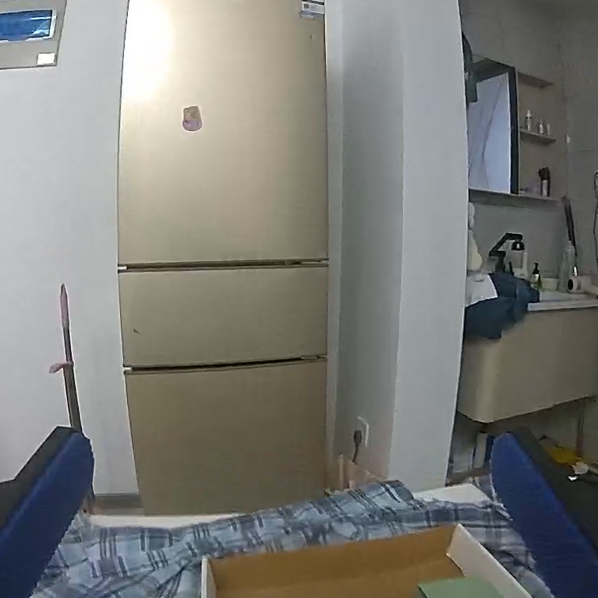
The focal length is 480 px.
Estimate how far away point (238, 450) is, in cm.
121.4
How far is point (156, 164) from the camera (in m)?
1.074
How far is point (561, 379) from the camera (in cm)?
161.8
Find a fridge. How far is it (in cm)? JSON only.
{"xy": [222, 185], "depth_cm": 112.7}
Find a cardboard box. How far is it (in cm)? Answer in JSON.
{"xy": [365, 583], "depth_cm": 37.3}
